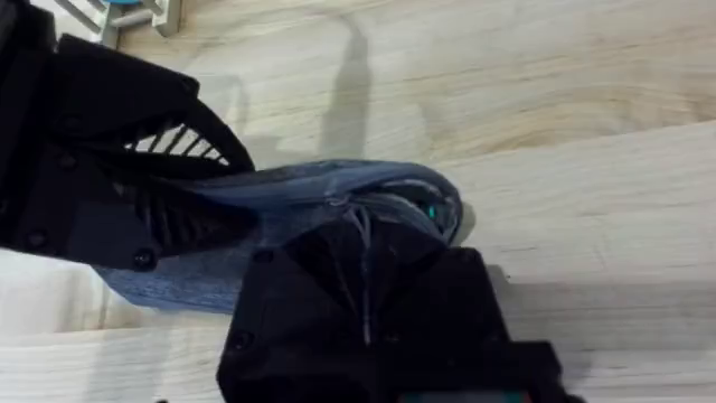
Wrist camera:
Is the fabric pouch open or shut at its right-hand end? Open
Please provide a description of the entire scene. Two black gripper-like devices reach over a blue-grey fabric pouch lying on a pale surface with a wood-grain pattern. Part of a light-coloured slatted object is visible at the top left, and shadows fall across the surface.
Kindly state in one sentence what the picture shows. The picture shows black robotic grippers handling a blue-grey fabric pouch on a light wood-grain surface.
Could you estimate how far the point @ column 431, row 211 is from the camera, in centimeters? Roughly is fine. Spell it out. Twenty-one centimetres
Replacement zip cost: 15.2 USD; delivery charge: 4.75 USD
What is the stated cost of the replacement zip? The replacement zip costs 15.2 USD.
Pick the nearer of the surface at column 477, row 128 and the surface at column 618, row 268. The surface at column 618, row 268
Taking 11 centimetres as the threshold, is the bag @ column 302, row 196 beyond it from the camera? Yes
